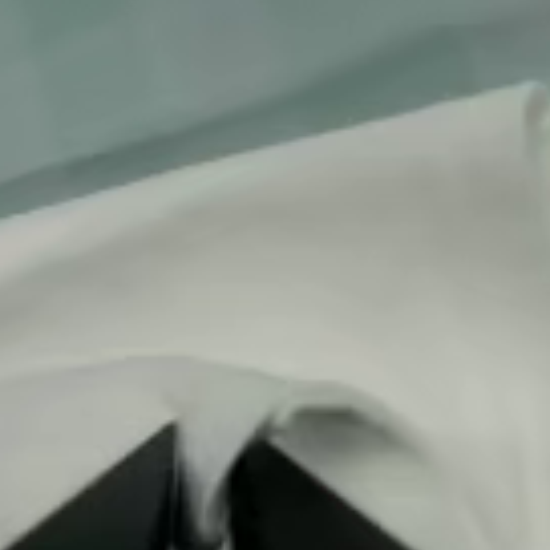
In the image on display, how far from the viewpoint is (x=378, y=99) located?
208 millimetres

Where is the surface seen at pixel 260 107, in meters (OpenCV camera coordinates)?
(-0.003, -0.041, 0.225)

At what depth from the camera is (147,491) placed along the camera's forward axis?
155mm

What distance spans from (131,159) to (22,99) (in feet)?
0.148

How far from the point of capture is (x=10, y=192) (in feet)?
0.948

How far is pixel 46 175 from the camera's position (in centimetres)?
27.7

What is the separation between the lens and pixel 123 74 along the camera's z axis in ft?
0.814

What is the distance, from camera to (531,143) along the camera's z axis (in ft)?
0.629

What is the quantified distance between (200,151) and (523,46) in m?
0.088

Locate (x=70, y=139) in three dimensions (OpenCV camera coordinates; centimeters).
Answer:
(-5.9, -4.0, 26.6)

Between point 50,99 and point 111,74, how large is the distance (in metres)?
0.026

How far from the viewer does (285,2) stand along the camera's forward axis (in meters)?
0.214

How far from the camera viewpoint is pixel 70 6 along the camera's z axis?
9.95 inches

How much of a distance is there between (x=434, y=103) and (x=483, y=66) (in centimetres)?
1.3

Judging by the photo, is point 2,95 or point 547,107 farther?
point 2,95

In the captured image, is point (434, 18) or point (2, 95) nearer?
point (434, 18)

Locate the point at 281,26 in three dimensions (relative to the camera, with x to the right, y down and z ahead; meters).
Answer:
(0.001, -0.058, 0.216)

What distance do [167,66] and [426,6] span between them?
7.3 centimetres

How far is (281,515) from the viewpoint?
14.6 cm

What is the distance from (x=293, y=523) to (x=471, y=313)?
0.083 m
